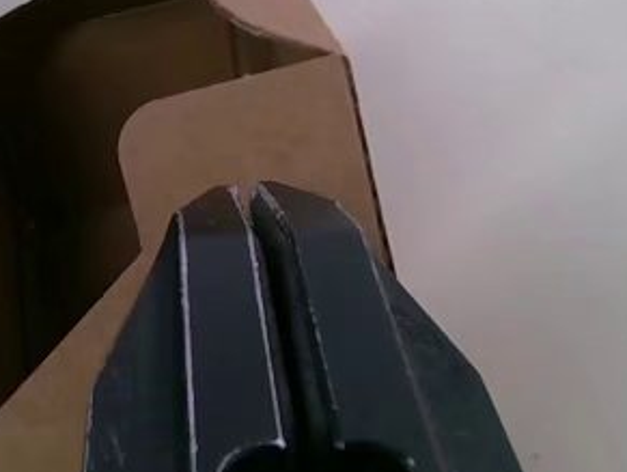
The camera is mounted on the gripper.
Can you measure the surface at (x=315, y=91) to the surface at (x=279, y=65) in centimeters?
about 1.2 cm
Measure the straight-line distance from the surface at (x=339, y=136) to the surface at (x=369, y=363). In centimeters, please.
about 5.0 cm
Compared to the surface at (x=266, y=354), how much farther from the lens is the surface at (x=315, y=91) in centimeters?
about 4.6 cm
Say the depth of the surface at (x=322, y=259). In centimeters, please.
about 7.4 cm
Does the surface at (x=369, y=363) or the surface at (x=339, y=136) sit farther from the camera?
the surface at (x=339, y=136)
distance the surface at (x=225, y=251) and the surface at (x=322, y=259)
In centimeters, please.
about 0.9 cm
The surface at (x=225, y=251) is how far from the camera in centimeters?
about 7.5 cm
